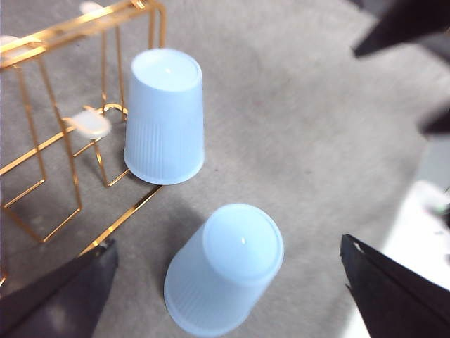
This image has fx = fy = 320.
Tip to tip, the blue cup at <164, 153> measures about 12.6 cm.
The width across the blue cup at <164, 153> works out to 6.6 cm.
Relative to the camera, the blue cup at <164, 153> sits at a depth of 29.4 cm.
